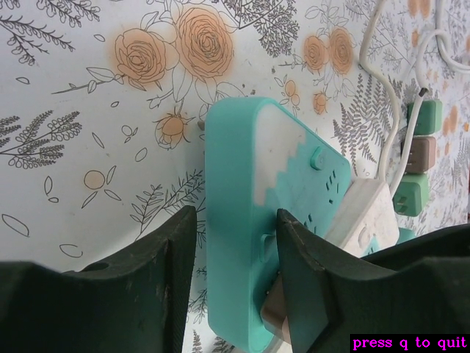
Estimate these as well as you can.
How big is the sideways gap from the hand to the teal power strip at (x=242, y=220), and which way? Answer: 4 millimeters right
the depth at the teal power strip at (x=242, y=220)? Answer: about 136 millimeters
